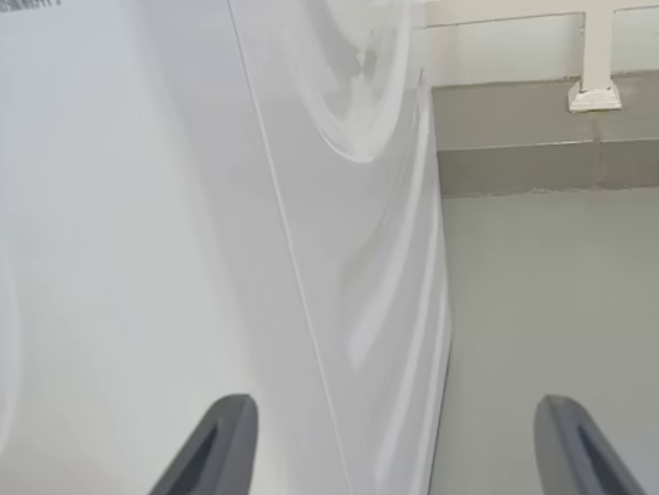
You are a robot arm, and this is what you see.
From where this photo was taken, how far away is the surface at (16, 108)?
The image puts the surface at (16, 108) at a depth of 0.186m.
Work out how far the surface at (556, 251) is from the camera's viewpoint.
The surface at (556, 251) lies at roughly 0.812m from the camera.
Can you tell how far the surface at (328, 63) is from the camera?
In this image, the depth of the surface at (328, 63) is roughly 0.303m.
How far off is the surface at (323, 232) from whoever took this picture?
The image puts the surface at (323, 232) at a depth of 0.289m.
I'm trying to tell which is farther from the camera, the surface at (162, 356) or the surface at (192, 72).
From the camera's viewpoint, the farther of the surface at (162, 356) and the surface at (192, 72) is the surface at (162, 356).
